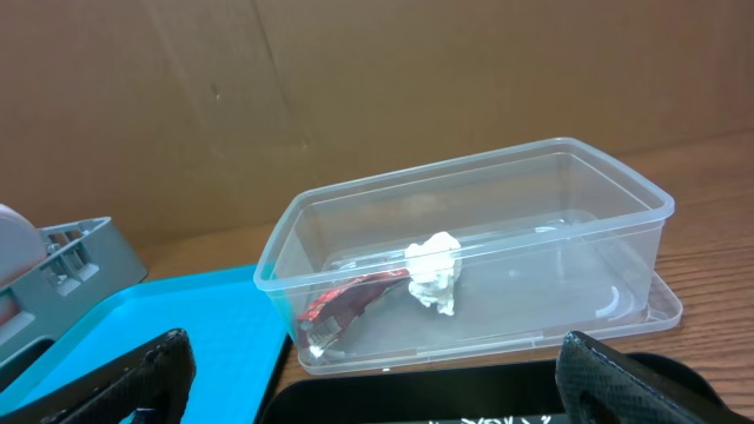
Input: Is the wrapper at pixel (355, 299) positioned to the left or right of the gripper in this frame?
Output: left
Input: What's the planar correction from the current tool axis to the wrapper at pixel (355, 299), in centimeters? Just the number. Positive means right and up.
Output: (-1.5, -11.4)
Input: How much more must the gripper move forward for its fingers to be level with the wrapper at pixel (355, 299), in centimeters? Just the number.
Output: 16.9
